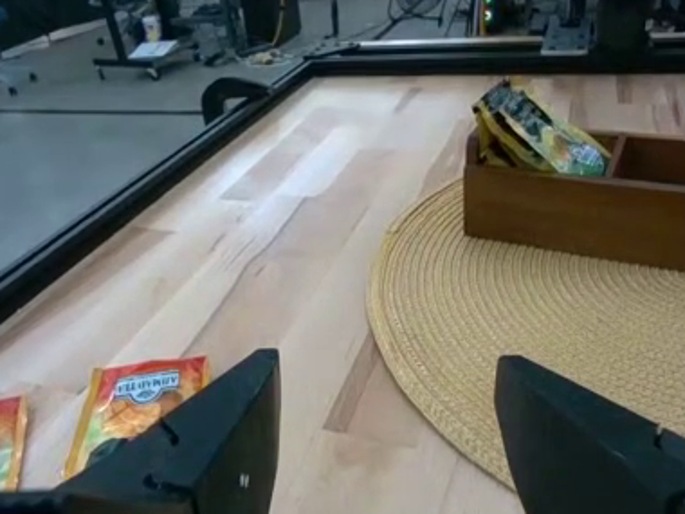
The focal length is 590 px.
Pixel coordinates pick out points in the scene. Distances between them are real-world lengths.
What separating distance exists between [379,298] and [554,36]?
19.62 inches

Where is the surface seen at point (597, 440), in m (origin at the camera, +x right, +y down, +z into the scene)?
(0.032, 0.023, 0.073)

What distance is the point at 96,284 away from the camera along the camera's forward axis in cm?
40.2

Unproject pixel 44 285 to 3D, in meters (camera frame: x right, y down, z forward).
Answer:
(-0.209, 0.020, 0.407)

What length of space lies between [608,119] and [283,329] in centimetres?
38.4

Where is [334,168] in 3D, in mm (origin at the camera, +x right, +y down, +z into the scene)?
(-7, -77, 518)

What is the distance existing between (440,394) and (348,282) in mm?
111

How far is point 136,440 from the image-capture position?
0.225 feet

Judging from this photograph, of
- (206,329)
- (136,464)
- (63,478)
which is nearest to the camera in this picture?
(136,464)

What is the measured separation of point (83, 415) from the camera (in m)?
0.291

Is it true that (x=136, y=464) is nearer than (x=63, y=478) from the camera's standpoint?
Yes

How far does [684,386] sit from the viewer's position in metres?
0.261

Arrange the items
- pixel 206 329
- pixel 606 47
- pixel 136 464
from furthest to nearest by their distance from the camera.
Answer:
pixel 606 47
pixel 206 329
pixel 136 464

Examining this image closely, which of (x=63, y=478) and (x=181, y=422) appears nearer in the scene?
(x=181, y=422)

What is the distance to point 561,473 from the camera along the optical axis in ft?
0.267

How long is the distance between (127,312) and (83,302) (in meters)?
0.039

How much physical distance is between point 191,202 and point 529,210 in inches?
10.97

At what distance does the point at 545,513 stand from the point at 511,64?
2.237 ft

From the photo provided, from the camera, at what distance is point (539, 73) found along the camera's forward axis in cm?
68.4

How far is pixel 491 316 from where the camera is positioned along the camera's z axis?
12.59 inches

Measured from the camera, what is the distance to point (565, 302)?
0.321 metres

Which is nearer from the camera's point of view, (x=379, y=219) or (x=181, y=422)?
(x=181, y=422)

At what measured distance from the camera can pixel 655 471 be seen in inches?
2.52
